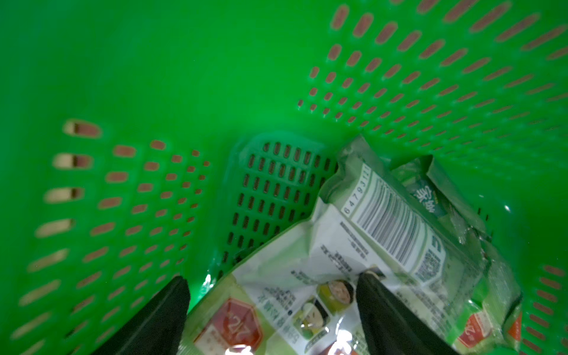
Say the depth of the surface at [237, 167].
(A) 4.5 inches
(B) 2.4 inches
(A) 4.5 inches
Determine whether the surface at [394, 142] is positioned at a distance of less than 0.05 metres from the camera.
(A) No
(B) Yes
(A) No
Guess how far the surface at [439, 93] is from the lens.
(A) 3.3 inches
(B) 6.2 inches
(A) 3.3 inches
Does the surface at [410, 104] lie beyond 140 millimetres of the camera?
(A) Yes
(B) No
(B) No
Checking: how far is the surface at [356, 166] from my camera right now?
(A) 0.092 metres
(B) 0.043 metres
(A) 0.092 metres
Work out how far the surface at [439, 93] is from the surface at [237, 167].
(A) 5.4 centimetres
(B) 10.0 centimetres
(B) 10.0 centimetres
